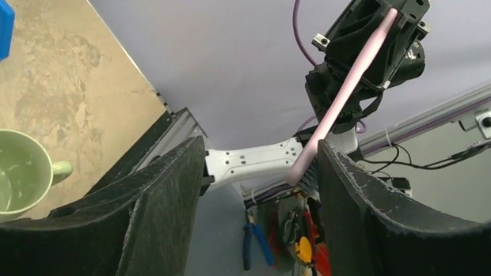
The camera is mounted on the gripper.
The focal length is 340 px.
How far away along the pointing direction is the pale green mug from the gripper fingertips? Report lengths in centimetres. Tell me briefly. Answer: The pale green mug is 12.1 centimeters ahead.
